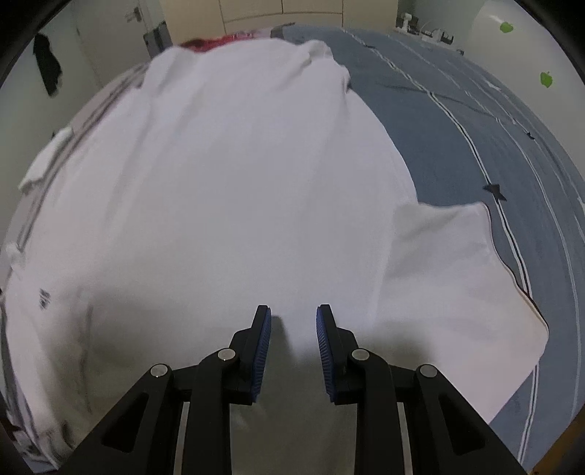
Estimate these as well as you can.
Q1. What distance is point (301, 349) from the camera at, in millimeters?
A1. 125mm

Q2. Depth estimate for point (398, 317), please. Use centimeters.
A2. 12.8cm

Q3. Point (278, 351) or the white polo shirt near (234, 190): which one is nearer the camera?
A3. Point (278, 351)

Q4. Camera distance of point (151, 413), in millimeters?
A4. 45mm

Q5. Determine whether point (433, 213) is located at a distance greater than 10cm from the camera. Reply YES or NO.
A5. YES

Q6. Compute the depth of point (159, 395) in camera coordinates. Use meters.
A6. 0.053m

